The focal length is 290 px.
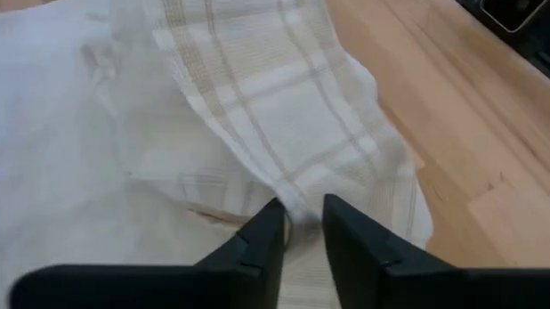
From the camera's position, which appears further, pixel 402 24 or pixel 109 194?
pixel 402 24

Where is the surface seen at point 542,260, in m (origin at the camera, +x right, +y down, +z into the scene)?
(0.167, 0.066, 0.174)

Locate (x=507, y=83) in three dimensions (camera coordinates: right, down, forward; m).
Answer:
(0.194, -0.059, 0.235)

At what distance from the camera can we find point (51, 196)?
20.5 cm

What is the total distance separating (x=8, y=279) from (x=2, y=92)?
0.536 ft

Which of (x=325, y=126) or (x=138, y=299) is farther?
(x=325, y=126)

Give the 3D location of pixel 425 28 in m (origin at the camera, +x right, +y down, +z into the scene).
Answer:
(0.141, -0.117, 0.266)

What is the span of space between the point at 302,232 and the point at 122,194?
14.9 cm

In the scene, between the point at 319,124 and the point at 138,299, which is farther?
the point at 319,124

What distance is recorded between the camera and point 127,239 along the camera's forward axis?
0.190 m

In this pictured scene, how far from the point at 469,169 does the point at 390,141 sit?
9.9 cm

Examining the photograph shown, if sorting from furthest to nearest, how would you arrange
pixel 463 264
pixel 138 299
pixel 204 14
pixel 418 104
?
pixel 418 104 > pixel 463 264 > pixel 204 14 > pixel 138 299

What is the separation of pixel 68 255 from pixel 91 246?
15 millimetres

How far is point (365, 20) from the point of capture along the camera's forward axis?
274 mm

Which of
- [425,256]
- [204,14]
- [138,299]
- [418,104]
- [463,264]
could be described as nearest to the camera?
[138,299]

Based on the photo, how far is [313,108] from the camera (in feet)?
0.448

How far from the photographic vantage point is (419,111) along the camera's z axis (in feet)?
0.740

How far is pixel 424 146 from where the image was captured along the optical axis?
0.212m

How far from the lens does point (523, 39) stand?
0.795ft

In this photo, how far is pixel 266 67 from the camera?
0.434 ft

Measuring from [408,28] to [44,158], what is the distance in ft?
1.069

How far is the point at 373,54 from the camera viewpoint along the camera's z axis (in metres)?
0.254

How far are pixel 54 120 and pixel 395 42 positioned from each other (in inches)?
11.75
